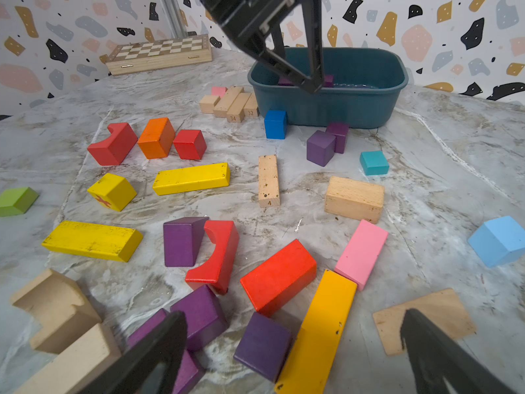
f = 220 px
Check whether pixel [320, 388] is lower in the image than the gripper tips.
Yes.
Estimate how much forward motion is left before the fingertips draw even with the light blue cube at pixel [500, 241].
Close to 9.3 centimetres.
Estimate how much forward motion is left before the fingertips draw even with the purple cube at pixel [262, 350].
Close to 2.6 centimetres.
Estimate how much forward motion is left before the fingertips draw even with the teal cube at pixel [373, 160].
Close to 21.4 centimetres.
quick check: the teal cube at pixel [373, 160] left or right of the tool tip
right
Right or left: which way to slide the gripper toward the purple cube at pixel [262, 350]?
Left.
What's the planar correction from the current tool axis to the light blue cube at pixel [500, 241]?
Shift 17.6 centimetres to the right and 3.1 centimetres down.
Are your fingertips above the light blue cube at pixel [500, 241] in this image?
No.
